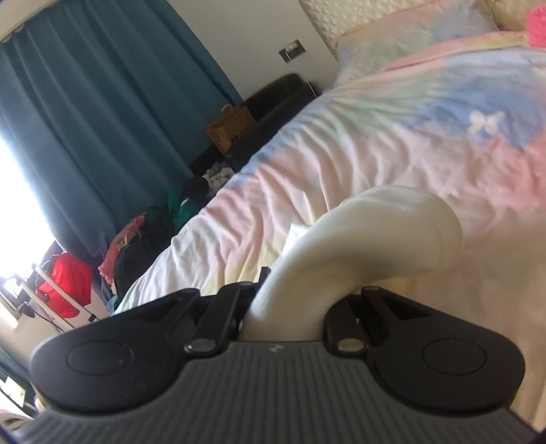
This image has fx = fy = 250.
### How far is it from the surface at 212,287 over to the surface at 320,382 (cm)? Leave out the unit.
34.2

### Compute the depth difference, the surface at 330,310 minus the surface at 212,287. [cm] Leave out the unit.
-28.4

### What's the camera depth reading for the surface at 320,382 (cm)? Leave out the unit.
4.5

